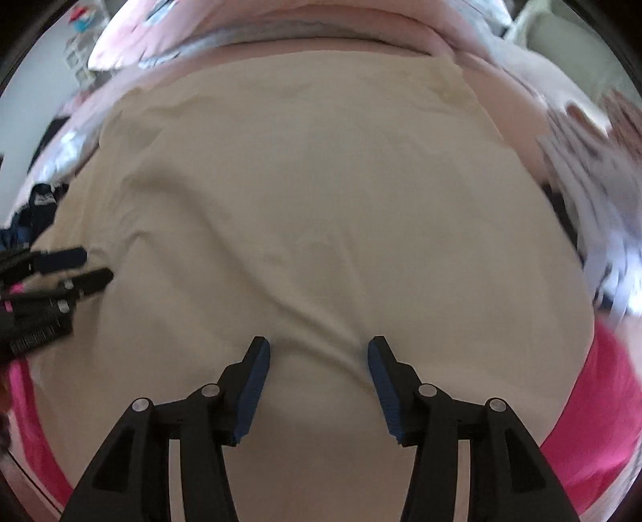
Euclidean distance the point at column 389, row 133 to the point at column 206, row 273 (centimetres) ... 18.0
range to the point at column 255, row 433 (centimetres) ... 11.2
the point at column 389, row 133 distance from viewpoint (centimetres) ... 17.8
